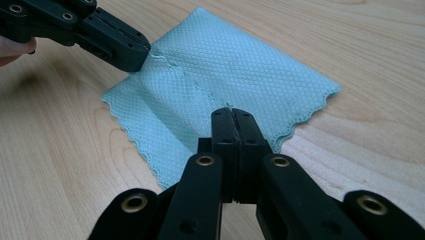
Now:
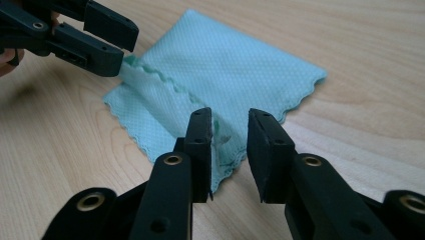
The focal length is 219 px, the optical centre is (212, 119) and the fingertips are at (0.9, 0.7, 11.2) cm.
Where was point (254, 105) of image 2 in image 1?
[262, 115]
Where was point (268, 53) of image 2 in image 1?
[280, 61]
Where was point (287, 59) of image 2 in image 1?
[299, 69]
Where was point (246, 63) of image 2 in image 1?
[256, 69]
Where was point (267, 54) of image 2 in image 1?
[279, 62]
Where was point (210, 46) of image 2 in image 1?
[220, 47]
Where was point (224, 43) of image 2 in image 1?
[234, 46]
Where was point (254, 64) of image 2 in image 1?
[264, 71]
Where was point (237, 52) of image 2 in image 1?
[247, 57]
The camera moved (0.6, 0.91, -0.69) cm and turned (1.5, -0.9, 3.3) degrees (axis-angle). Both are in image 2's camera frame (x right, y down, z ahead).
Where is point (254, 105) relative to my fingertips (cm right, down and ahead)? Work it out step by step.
Match in image 1: (262, 115)
Lens distortion: small
Corrected for the turn = (262, 115) rotated by (-1.5, 0.9, -3.3) degrees = (265, 118)
Shift in y = 118 - 105 = 13 px
Pixels from centre = 118 - 119 = -1 px
Depth = (focal length * move down - pixels from centre * move ahead) / shift = (219 * 0.91 - (-1) * (-0.69)) / 13 = (199.29 - 0.69) / 13 = 198.6 / 13 = 15.3 cm
Right of the camera = (x - centre x) * depth / focal length = (254 - 212) * 15.3 / 219 = 2.9 cm
Down from the camera = (y - centre y) * depth / focal length = (105 - 119) * 15.3 / 219 = -1.0 cm
From the fingertips = (right, down, depth) - fingertips = (2.9, -1.0, 15.3) - (0.9, 0.7, 11.2) = (2.0, -1.7, 4.1) cm
Between the fingers? no
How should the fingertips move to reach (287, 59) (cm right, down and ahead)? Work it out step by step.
Match in image 1: (299, 69)
Lens distortion: small
Corrected for the turn = (299, 69) rotated by (-1.5, 0.9, -3.3) degrees = (300, 70)
Shift in x = 300 - 287 = 13 px
Pixels from centre = 300 - 212 = 88 px
Depth = (focal length * move right - pixels from centre * move ahead) / shift = (219 * 0.6 - 88 * (-0.69)) / 13 = (131.4 - (-60.72)) / 13 = 192.12 / 13 = 14.8 cm
Right of the camera = (x - centre x) * depth / focal length = (287 - 212) * 14.8 / 219 = 5.1 cm
Down from the camera = (y - centre y) * depth / focal length = (59 - 119) * 14.8 / 219 = -4.1 cm
From the fingertips = (right, down, depth) - fingertips = (5.1, -4.1, 14.8) - (0.9, 0.7, 11.2) = (4.2, -4.8, 3.6) cm
Between the fingers? no
